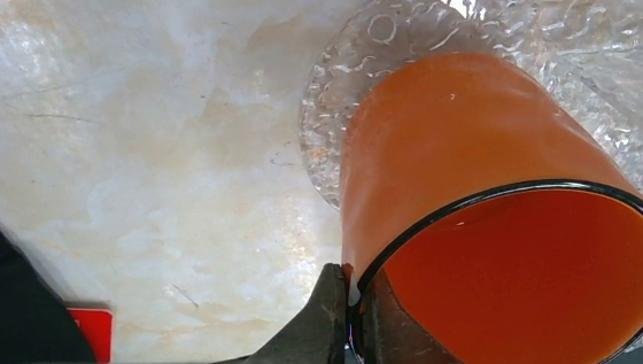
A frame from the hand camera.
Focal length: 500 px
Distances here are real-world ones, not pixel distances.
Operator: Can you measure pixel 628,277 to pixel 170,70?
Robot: ~16.2 centimeters.
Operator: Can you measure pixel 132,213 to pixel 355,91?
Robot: ~10.5 centimeters.
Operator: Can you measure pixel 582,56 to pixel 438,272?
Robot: ~10.2 centimeters.
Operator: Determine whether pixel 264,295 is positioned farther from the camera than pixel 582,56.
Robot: Yep.
